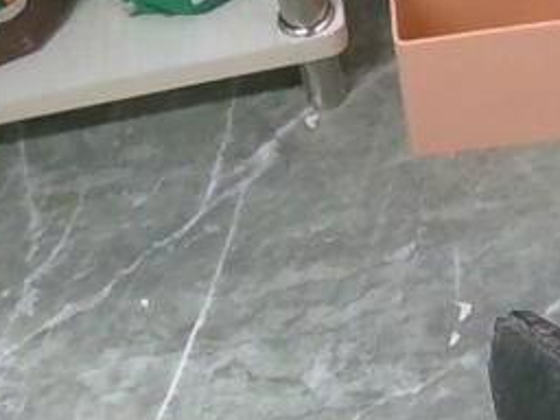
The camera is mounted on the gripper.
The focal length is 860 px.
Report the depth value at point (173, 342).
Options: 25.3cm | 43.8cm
43.8cm
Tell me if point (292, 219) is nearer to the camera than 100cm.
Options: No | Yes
Yes
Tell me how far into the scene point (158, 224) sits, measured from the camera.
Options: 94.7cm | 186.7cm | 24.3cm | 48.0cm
48.0cm
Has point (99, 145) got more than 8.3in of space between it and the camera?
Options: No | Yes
Yes
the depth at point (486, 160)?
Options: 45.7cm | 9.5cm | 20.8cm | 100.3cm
45.7cm
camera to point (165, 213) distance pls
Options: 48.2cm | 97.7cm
48.2cm
